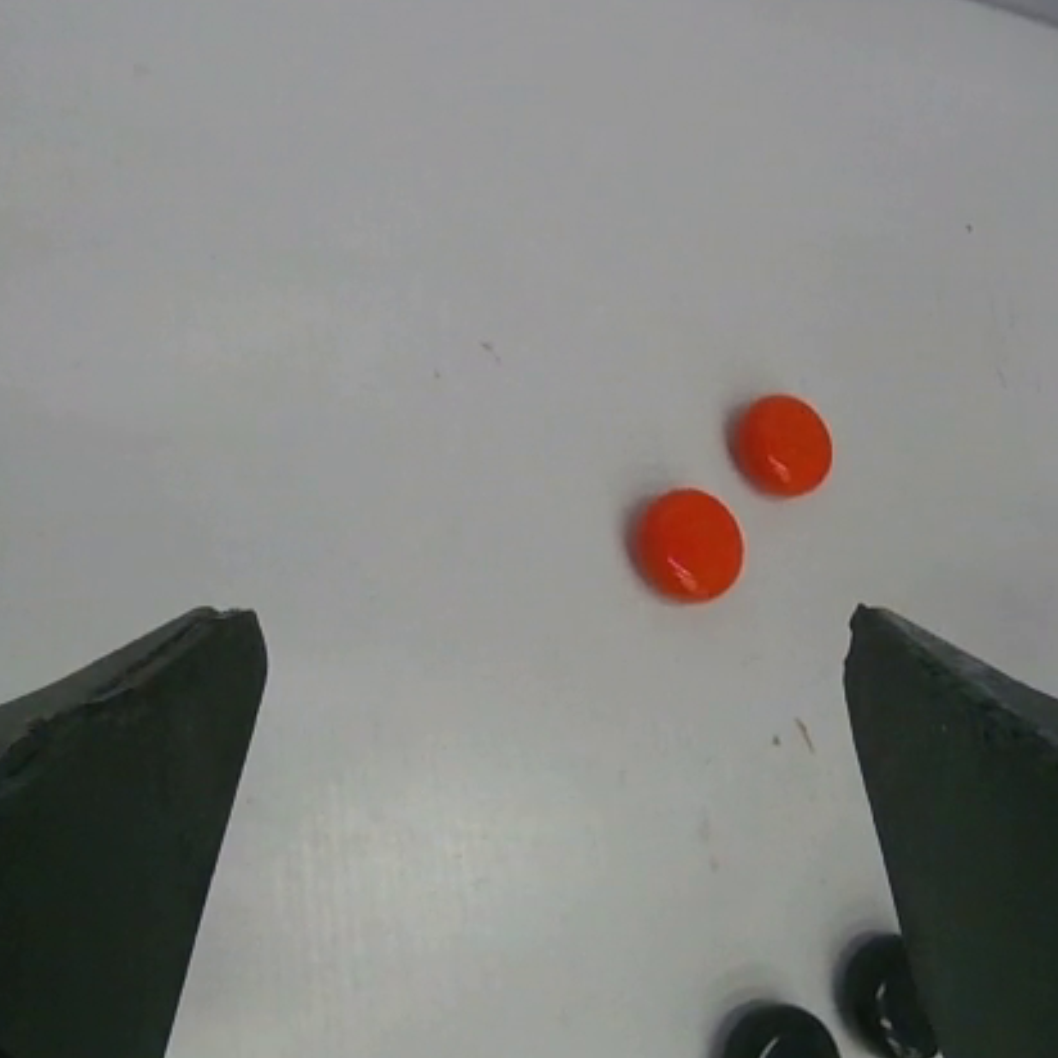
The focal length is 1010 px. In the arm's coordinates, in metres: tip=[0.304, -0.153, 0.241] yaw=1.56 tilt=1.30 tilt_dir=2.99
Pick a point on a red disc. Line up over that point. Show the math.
Red disc: at (689, 545)
Spot straight below the gripper: (253, 783)
Gap right in the picture ≈ 0.161 m
Gap up in the picture ≈ 0.103 m
Picture right, in the arm's axes = (cos(yaw), sin(yaw)) = (cos(1.56), sin(1.56)) = (0.011, 1.000)
Picture up, in the arm's axes = (-sin(yaw), cos(yaw)) = (-1.000, 0.011)
Move = gap right · picture right + gap up · picture up = 0.161 · (0.011, 1.000) + 0.103 · (-1.000, 0.011) = (-0.101, 0.162) m
Target = tip + move = (0.304, -0.153) + (-0.101, 0.162) = (0.203, 0.009) m
Distance to move = √((-0.101)² + 0.162²) = 0.191 m
Lined up before the move (within 0.02 m)? 0.191 ≥ 0.02, so no
